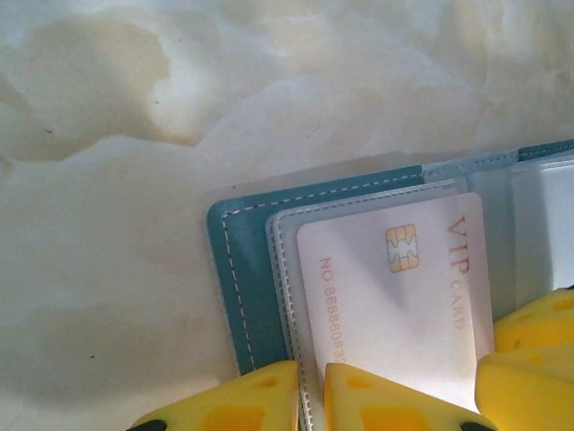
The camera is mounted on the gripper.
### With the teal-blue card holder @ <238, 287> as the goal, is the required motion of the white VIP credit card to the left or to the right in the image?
left

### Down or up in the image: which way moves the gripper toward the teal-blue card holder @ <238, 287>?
up

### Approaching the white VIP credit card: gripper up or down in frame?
up

